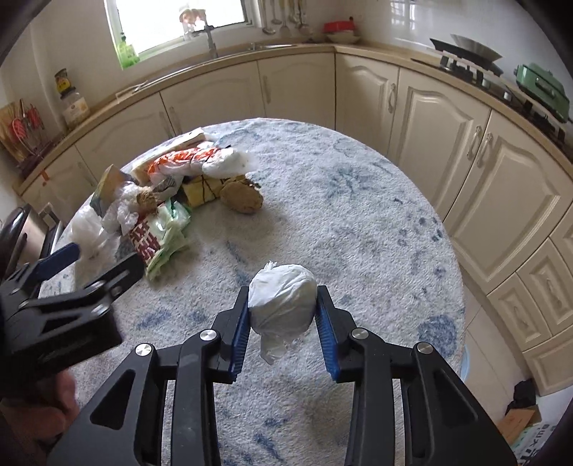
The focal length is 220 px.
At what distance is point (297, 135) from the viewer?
1.031ft

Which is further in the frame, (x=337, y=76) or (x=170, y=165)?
(x=337, y=76)

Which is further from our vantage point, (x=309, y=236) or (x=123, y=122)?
(x=123, y=122)

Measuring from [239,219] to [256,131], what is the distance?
19.8 centimetres

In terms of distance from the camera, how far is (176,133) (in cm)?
84.0

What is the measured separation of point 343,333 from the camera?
0.078m

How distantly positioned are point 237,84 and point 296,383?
1048mm

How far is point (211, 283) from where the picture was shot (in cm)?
17.9

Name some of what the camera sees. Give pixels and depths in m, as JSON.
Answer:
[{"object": "white balled plastic bag", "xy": [281, 299], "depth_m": 0.103}]

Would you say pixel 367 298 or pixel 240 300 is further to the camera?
pixel 367 298

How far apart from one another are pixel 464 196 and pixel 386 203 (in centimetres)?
77.6

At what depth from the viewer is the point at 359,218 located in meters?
0.202

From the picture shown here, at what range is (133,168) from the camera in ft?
0.902

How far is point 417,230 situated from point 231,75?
960mm

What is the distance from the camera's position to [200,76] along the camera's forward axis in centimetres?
70.0

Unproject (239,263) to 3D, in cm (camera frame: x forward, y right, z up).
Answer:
(18.7, -3.6, -2.5)

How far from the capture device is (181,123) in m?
0.816

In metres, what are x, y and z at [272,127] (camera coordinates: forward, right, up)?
(0.340, -0.014, 0.180)
